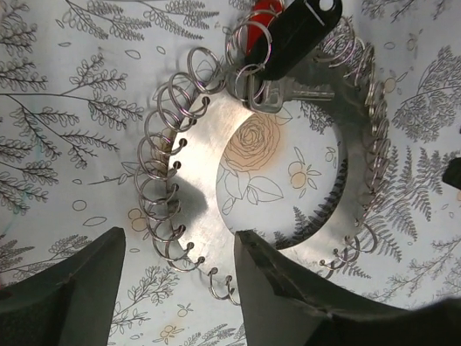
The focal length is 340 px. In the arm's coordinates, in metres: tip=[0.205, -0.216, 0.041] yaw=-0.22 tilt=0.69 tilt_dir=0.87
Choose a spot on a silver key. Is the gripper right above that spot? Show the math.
Silver key: at (266, 99)
Going straight down, the gripper lands at: (156, 214)
Error right in the picture ~ 0.054 m
Error up in the picture ~ 0.058 m
Picture right, in the arm's axes = (cos(yaw), sin(yaw)) = (cos(-0.22), sin(-0.22)) = (0.976, -0.218)
Picture up, in the arm's axes = (-sin(yaw), cos(yaw)) = (0.218, 0.976)
Move = error right * picture right + error up * picture up = 0.054 * (0.976, -0.218) + 0.058 * (0.218, 0.976) = (0.065, 0.045) m
Goal = tip + move = (0.205, -0.216) + (0.065, 0.045) = (0.270, -0.171) m
Length of the move = sqrt(0.065**2 + 0.045**2) = 0.079 m
Lined up (within 0.02 m)? 0.079 >= 0.02, so no
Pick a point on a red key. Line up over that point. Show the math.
Red key: at (272, 4)
Going straight down, the gripper lands at: (156, 214)
Error right in the picture ~ 0.059 m
Error up in the picture ~ 0.103 m
Picture right, in the arm's axes = (cos(yaw), sin(yaw)) = (cos(-0.22), sin(-0.22)) = (0.976, -0.218)
Picture up, in the arm's axes = (-sin(yaw), cos(yaw)) = (0.218, 0.976)
Move = error right * picture right + error up * picture up = 0.059 * (0.976, -0.218) + 0.103 * (0.218, 0.976) = (0.080, 0.088) m
Goal = tip + move = (0.205, -0.216) + (0.080, 0.088) = (0.285, -0.128) m
Length of the move = sqrt(0.080**2 + 0.088**2) = 0.119 m
Lined up to begin with (within 0.02 m)? 0.119 >= 0.02, so no
